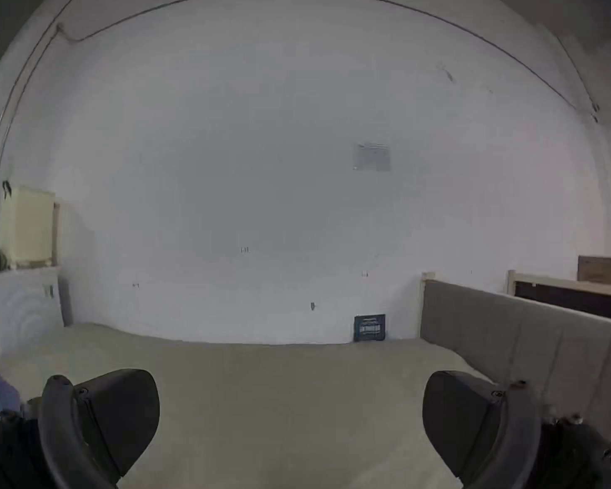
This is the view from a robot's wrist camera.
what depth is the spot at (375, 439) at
Around 0.419 m
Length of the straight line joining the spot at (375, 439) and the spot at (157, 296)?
Around 1.182 m
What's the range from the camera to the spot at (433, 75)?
Around 1.255 m
